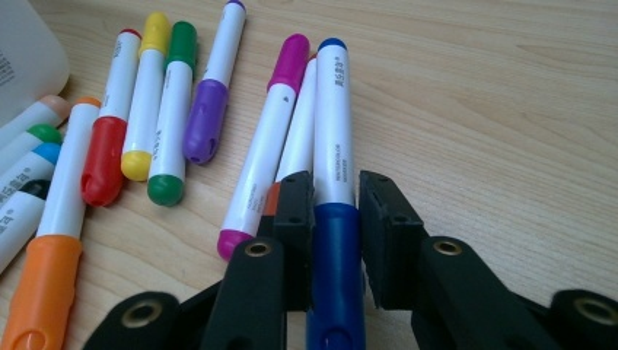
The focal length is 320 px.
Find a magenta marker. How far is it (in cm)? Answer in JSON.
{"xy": [266, 137], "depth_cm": 13.4}
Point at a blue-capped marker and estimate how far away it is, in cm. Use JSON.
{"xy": [334, 110], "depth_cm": 11.7}
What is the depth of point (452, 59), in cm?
18.0
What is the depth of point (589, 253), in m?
0.115
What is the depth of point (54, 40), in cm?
17.9
